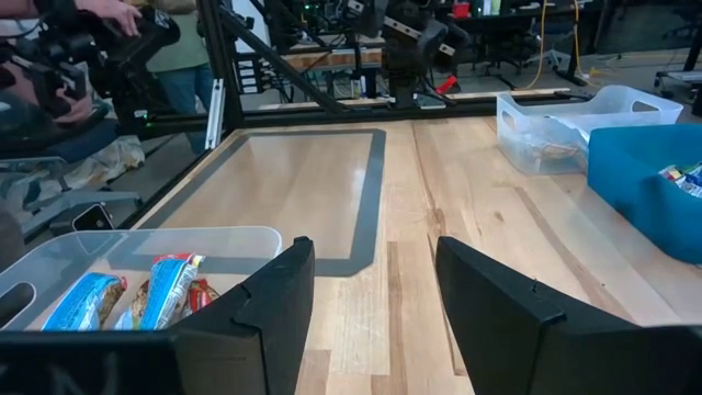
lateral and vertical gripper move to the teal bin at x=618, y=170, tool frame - right by 28.5 centimetres and down by 5.4 centimetres
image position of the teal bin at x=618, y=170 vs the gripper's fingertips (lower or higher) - higher
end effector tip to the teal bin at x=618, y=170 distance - 40.2 centimetres
